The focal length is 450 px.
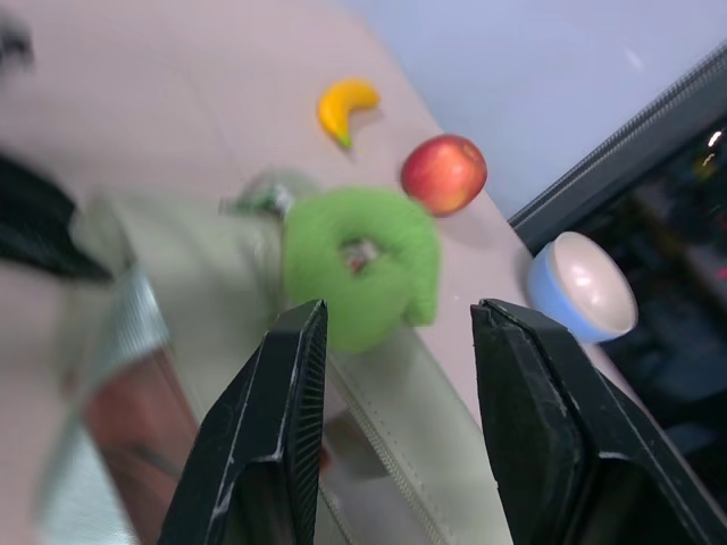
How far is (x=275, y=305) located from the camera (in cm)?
15.8

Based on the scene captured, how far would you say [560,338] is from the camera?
0.074 meters

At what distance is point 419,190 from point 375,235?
33.6cm

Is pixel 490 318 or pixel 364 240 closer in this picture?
pixel 490 318

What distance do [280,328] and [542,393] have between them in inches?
1.78

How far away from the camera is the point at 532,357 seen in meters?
0.072

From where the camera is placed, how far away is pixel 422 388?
15.8cm

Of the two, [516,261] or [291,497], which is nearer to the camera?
[291,497]

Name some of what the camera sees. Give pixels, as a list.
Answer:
- plush (357, 266)

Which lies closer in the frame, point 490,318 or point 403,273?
point 490,318

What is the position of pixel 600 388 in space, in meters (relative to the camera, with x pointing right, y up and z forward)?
(0.035, -0.017, 0.064)

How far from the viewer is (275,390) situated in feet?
0.220

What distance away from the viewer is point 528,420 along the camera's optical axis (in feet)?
0.216

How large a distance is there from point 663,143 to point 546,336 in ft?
2.514

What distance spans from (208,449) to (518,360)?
0.159ft

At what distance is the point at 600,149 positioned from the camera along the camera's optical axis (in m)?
0.697

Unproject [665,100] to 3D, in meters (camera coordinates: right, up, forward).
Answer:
(0.453, 0.251, 0.650)

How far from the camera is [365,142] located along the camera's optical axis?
0.515 meters
